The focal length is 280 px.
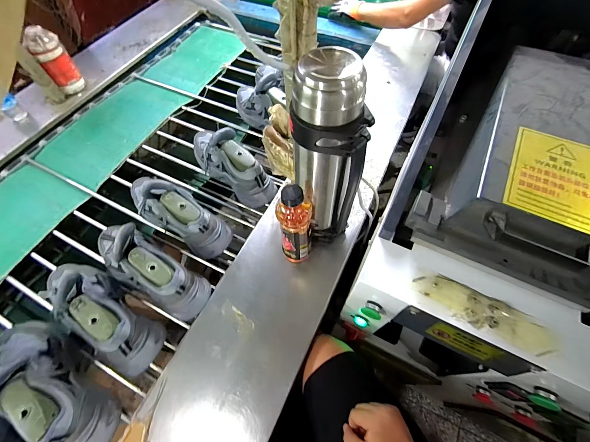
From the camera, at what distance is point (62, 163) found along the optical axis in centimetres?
87.0

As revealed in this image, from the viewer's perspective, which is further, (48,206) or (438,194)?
(48,206)

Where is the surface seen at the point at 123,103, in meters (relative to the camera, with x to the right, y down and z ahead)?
(-0.624, -0.428, 1.009)

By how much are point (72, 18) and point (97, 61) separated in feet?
0.539

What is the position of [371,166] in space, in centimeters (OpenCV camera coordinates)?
(21.7, -15.5, 79.3)

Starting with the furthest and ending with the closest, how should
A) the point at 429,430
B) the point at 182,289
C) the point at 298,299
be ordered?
the point at 429,430, the point at 298,299, the point at 182,289

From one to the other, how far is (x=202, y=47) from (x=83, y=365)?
1.201 m

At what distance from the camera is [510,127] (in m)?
0.455

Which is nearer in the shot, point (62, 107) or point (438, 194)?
point (438, 194)

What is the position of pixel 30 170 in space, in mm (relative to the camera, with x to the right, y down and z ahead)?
(-811, -154, 851)

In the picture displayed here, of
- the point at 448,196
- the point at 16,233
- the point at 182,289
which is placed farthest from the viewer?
the point at 16,233

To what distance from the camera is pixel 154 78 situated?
3.607ft

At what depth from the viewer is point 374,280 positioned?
0.479 m

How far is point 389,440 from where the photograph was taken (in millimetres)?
420

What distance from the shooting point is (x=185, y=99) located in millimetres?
1023

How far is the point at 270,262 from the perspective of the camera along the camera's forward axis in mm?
650

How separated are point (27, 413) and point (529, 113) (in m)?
0.944

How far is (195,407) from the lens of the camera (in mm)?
520

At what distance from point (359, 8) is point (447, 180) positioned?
996mm

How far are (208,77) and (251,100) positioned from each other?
348 millimetres

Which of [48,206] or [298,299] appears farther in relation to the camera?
[48,206]

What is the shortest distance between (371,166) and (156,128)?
724 millimetres

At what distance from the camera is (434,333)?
1.616 feet
